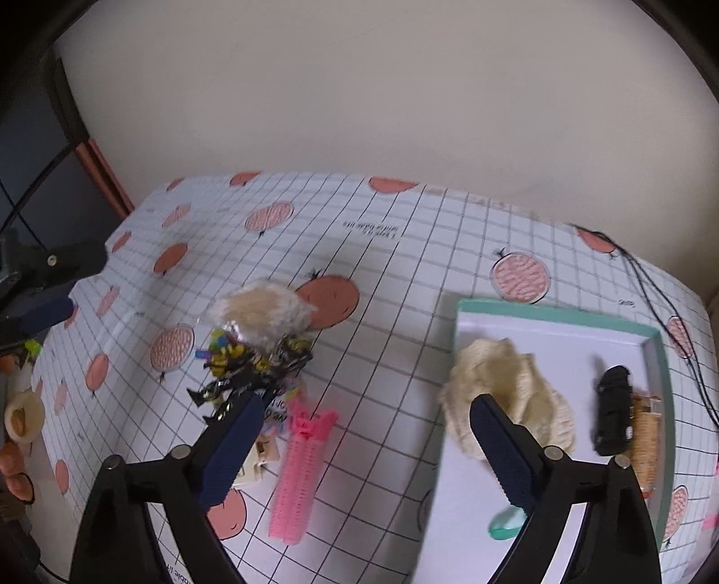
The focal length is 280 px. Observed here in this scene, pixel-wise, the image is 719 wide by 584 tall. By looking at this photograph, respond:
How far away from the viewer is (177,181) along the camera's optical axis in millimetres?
468

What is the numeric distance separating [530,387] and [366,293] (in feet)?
0.483

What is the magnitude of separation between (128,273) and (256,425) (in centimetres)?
39.7

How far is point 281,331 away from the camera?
0.201 metres

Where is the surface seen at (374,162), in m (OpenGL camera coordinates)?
(0.013, 0.215, -0.359)

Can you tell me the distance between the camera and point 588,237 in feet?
0.788

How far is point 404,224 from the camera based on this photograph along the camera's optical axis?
0.902 feet

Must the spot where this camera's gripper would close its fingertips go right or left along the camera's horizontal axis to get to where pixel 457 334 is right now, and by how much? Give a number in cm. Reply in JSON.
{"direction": "right", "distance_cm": 6.5}

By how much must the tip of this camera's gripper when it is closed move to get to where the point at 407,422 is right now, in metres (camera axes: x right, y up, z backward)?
(0.027, -0.036, -0.042)

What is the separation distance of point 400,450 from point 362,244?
0.187 metres

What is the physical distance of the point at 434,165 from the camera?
0.326 metres

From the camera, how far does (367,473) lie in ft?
0.509

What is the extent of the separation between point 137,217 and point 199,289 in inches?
15.84

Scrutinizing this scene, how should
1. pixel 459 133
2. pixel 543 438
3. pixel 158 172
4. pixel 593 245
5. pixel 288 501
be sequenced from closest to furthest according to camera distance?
pixel 543 438 < pixel 288 501 < pixel 593 245 < pixel 459 133 < pixel 158 172

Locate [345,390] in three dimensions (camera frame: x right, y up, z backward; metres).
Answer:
(-0.014, -0.054, -0.189)

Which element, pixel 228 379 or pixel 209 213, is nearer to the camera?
pixel 228 379

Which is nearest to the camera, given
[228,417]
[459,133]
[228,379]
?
[228,417]

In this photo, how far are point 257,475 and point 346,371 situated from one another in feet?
0.321

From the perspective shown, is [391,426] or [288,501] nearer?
[288,501]

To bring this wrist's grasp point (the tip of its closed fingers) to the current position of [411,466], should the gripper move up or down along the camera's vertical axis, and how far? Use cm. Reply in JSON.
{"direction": "down", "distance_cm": 6.1}

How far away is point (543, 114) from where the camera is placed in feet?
0.673

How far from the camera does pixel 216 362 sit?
0.177 m

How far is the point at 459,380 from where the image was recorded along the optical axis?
5.47 inches

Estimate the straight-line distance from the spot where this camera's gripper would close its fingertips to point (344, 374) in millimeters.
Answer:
69

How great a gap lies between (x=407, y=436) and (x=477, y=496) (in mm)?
62

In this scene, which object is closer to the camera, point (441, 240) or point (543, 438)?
point (543, 438)

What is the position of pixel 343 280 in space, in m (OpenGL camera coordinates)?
(-0.019, 0.028, -0.243)
